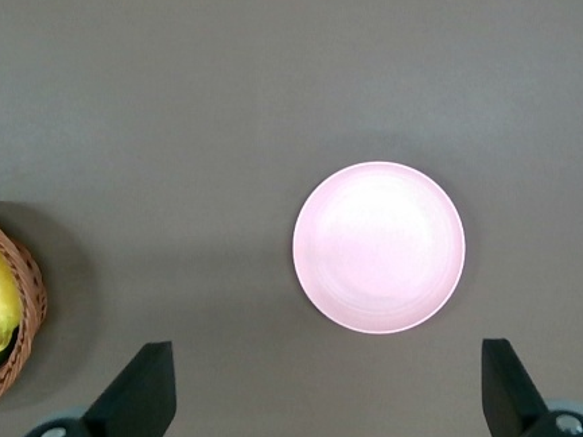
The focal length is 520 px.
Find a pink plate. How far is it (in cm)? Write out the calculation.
Position in the image: (379, 232)
Edges: (379, 162), (379, 332)
Size in the image = 332 - 162 = 170 px
Actual size ≈ 19.6 cm
Distance = focal length · actual size / size in the image = 520 · 19.6 / 170 = 60.0 cm
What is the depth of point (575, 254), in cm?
61.8
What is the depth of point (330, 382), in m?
0.620
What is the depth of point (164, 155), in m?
0.626
